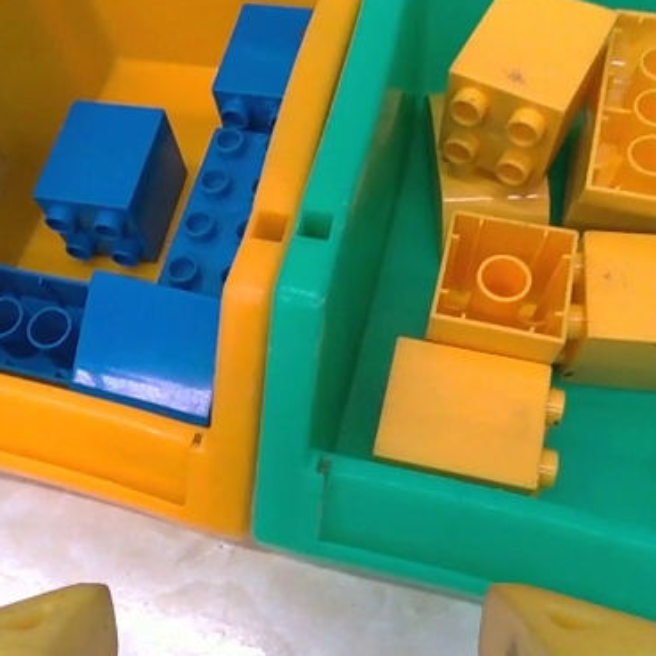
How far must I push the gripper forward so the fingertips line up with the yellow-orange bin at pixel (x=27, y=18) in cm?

17.4

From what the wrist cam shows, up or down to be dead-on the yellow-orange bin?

up

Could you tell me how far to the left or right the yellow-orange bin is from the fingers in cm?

8.4 left

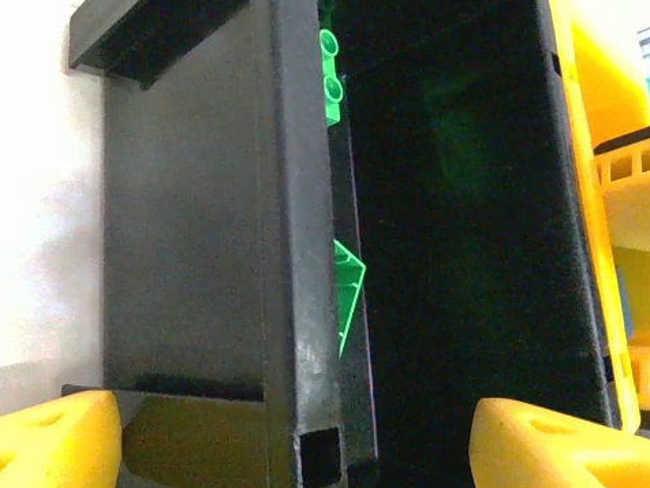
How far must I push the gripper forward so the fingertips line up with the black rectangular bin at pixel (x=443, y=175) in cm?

9.5

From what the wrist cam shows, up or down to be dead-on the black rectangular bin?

up

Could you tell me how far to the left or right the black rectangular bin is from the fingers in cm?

4.7 right

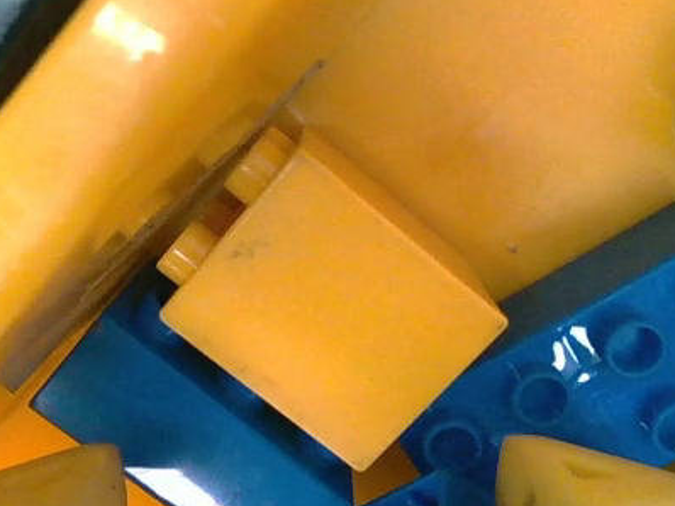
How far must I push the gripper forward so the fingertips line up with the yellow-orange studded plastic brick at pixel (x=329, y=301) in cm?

0.9

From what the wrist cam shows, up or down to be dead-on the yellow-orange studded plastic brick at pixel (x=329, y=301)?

up

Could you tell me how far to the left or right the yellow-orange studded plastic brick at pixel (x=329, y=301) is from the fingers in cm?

0.3 right

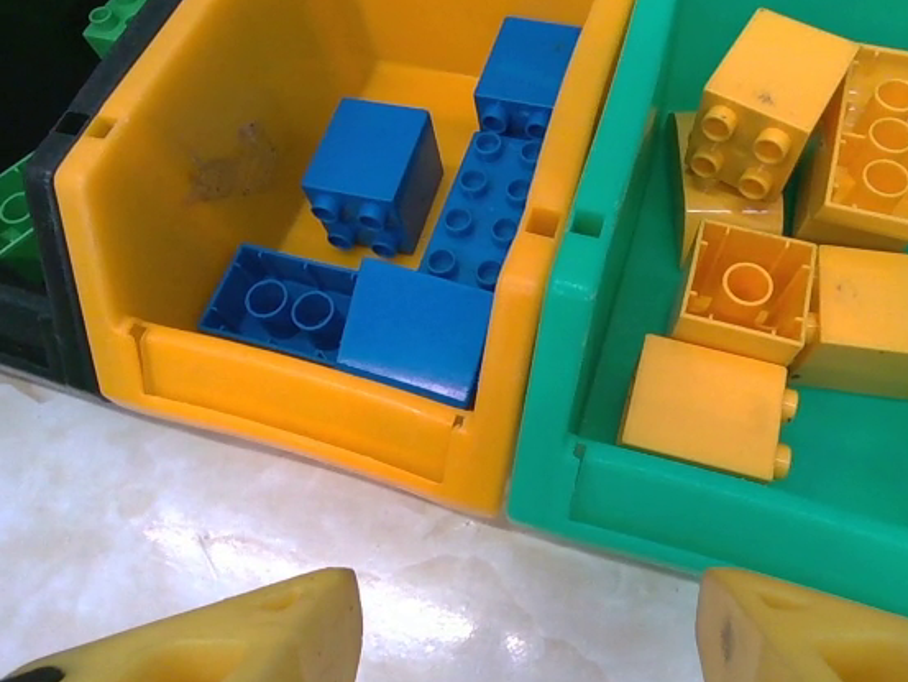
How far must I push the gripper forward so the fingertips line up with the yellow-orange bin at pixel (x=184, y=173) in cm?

11.6

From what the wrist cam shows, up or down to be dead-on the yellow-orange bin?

up

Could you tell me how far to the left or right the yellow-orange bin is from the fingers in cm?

9.6 left

